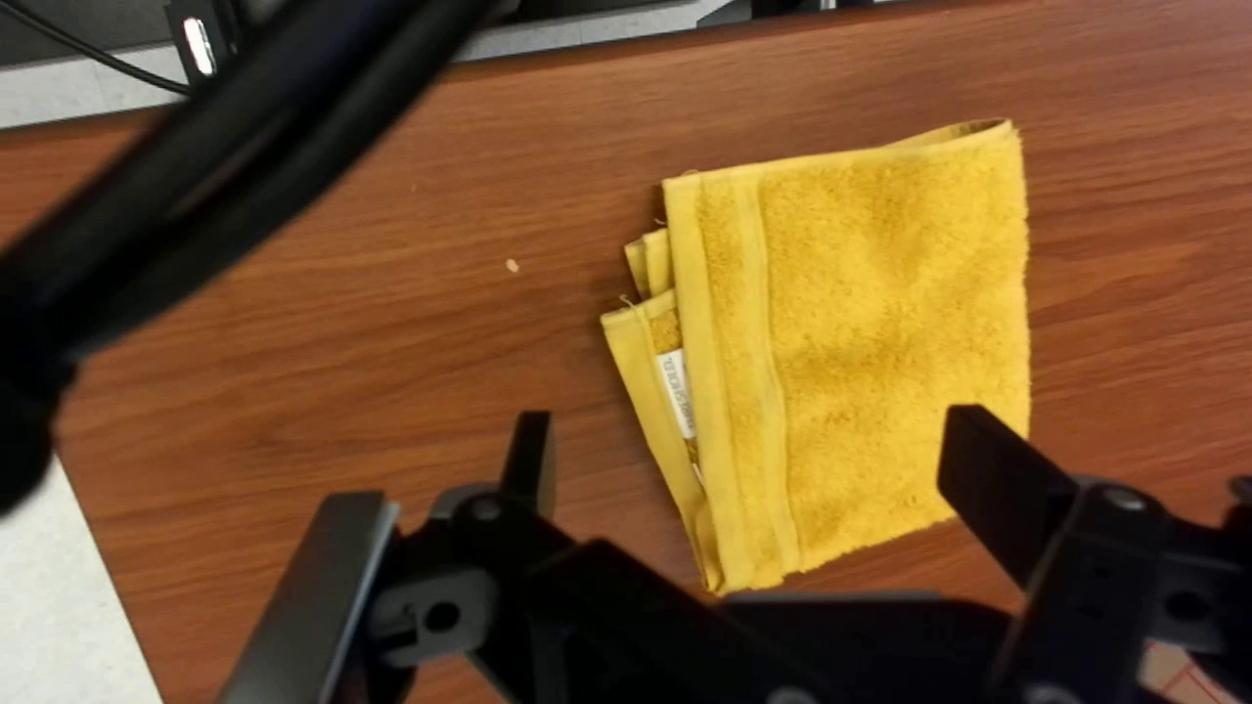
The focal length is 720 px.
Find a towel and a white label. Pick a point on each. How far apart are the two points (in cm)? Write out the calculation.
Towel: at (827, 319), depth ≈ 33.1 cm
White label: at (671, 363), depth ≈ 32.1 cm
Offset in the image plane ≈ 7.5 cm
Depth offset = 33.1 − 32.1 = 1.0 cm
Total distance = √(offset in the image plane² + depth offset²) = √(7.5² + 1.0²) = 7.6 cm
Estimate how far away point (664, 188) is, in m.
0.302
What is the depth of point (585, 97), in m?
0.296
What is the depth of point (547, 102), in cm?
29.4
